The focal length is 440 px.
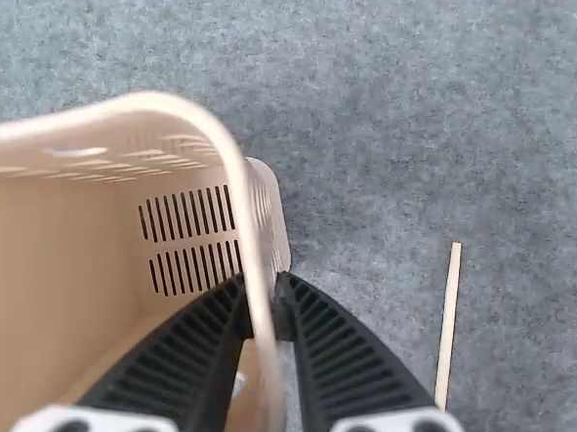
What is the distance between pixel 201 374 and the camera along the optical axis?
0.092 meters

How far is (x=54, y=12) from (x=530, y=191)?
0.943 feet

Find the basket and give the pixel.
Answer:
(72, 219)

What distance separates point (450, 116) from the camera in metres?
0.240

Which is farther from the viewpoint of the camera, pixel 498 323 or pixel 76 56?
pixel 76 56

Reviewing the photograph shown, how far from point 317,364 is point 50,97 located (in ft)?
0.780

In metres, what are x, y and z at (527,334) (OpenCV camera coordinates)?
(0.124, 0.062, 0.228)

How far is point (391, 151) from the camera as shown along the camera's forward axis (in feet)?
0.789

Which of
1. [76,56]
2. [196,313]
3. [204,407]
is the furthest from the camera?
[76,56]

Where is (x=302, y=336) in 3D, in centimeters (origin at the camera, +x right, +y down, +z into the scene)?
(0.3, 2.8, 10.4)

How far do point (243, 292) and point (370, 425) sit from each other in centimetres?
5.2

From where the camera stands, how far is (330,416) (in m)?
0.081

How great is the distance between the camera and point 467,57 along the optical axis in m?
0.243

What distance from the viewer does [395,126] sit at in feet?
0.792

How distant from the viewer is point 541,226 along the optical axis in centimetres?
23.3

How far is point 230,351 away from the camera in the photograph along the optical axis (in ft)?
0.349

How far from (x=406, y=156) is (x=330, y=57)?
0.232 feet

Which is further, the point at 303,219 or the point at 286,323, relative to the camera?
the point at 303,219
